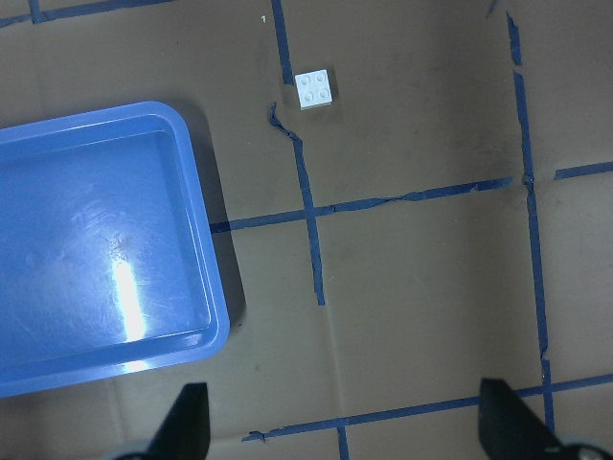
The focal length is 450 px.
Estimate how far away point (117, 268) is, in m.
0.474
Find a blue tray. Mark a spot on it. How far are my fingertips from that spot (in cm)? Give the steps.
Where the fingertips would meet: pixel (341, 390), depth ≈ 16.0 cm
Blue tray: pixel (111, 291), depth ≈ 47.7 cm
Ahead = object depth − fingertip depth = 47.7 − 16.0 = 31.7 cm
Right of the fingertips ≈ -22.2 cm
Down from the fingertips ≈ 0.8 cm
Distance = √(ahead² + right² + down²) = √(31.7² + (-22.2)² + 0.8²) = 38.7 cm
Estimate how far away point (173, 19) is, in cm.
44.7
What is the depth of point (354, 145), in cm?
46.5
